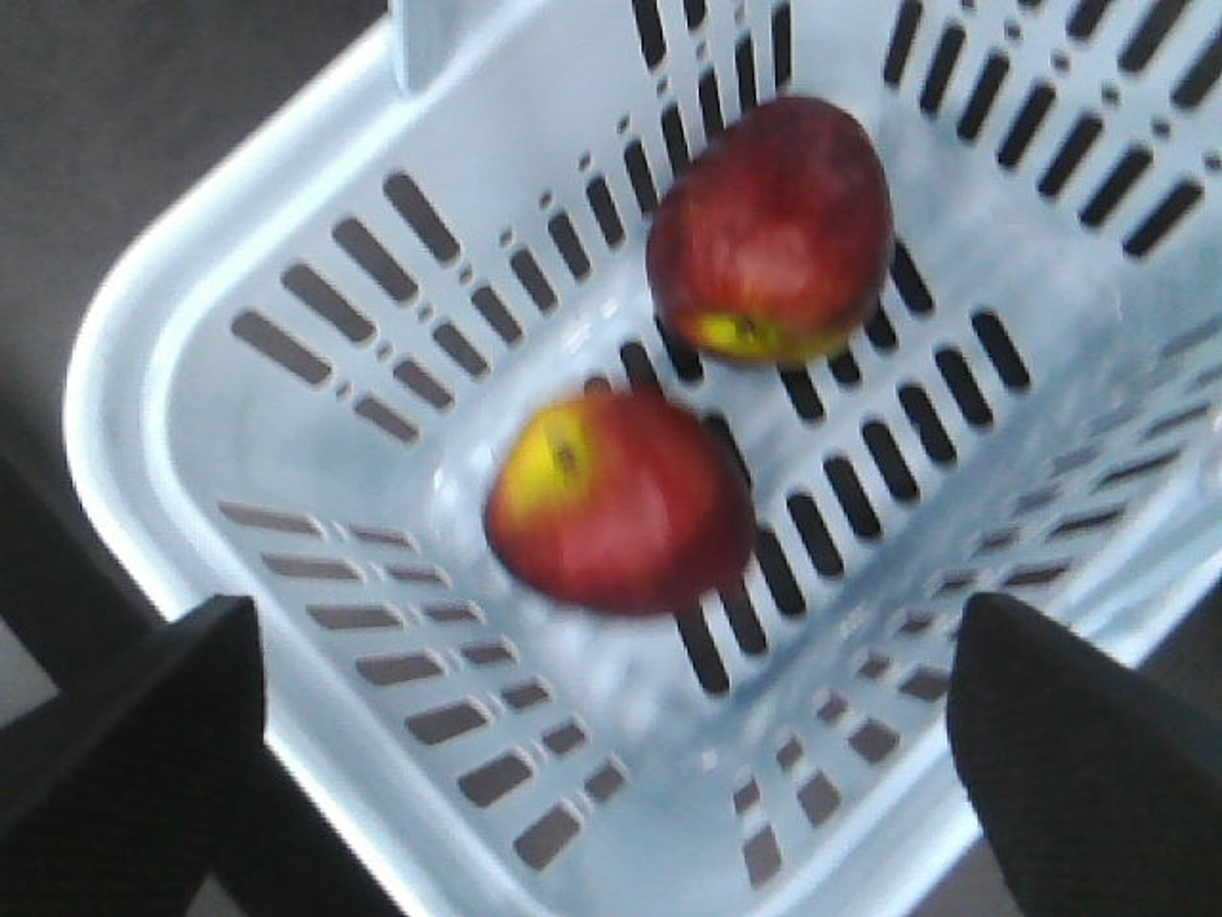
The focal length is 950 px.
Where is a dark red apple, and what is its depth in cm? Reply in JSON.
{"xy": [774, 234], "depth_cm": 26.6}
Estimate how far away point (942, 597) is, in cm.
29.4
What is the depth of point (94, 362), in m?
0.195
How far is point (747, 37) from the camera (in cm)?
27.5
